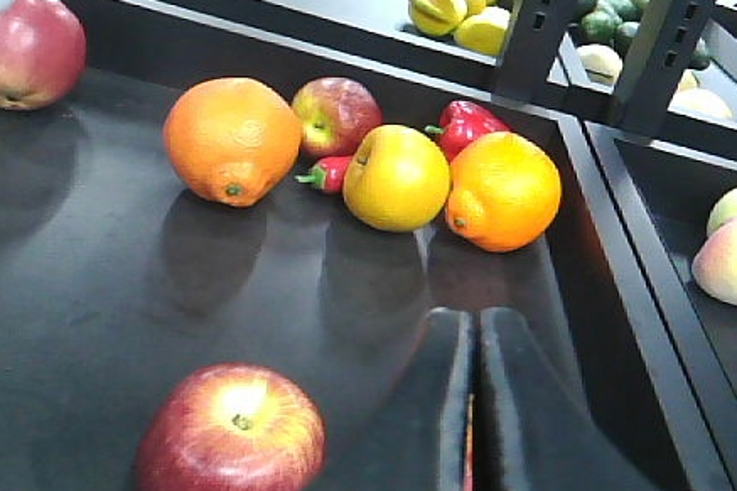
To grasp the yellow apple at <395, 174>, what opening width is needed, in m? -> roughly 0.081 metres
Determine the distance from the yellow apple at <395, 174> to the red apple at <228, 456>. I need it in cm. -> Around 30.9 centimetres, point to point.
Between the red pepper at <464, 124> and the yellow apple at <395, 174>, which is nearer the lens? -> The nearer one is the yellow apple.
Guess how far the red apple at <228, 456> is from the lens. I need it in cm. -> Estimated at 33.9 centimetres.
